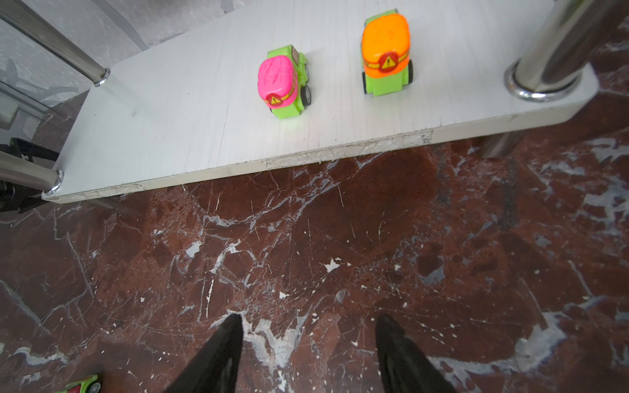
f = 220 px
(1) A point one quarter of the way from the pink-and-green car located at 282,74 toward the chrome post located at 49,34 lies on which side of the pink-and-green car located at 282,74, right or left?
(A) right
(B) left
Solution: (B) left
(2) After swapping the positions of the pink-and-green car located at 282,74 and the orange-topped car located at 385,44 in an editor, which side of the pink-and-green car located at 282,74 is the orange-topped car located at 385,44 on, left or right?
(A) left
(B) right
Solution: (A) left
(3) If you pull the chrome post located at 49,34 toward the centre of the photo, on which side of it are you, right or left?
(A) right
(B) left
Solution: (A) right
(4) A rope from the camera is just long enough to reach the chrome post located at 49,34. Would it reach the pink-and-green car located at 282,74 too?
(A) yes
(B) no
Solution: (A) yes
